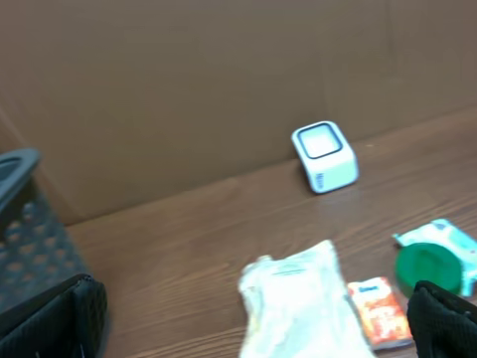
**From the tips of the fingers, how far forward along the approach axis is the orange packet? Tell me briefly.**
18.7 centimetres ahead.

**From the tips of the fingers, how far forward along the approach axis is the basket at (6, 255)? Tell me briefly.**
18.1 centimetres ahead.

**The orange packet relative to the end effector axis, up/down, as seen from the wrist camera? Tell me briefly.**
A correction of 22.8 centimetres down.

**In order to align with the basket, should the arm translate left or right? Tell me briefly.**
The basket? left.

**Q: lateral offset of the orange packet from the end effector's fingertips. Tell me briefly.**
Best guess: 14.8 centimetres right.

